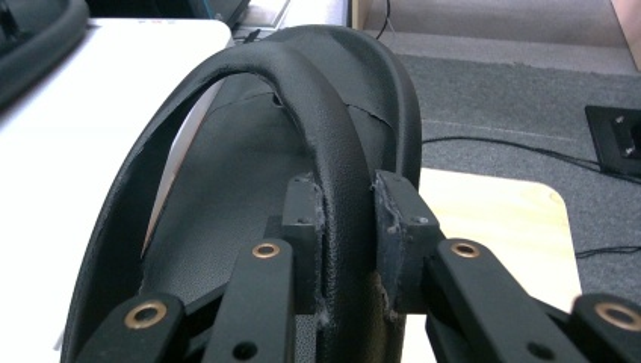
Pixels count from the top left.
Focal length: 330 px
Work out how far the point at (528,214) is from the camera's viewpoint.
32.2 centimetres, roughly.
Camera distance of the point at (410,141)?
13.5 centimetres or so.
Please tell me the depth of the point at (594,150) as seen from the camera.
108.6 centimetres, roughly.
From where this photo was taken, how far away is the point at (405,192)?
Approximately 8.4 centimetres.
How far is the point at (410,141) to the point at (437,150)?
Close to 109.7 centimetres.
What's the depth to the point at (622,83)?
Around 123.8 centimetres.
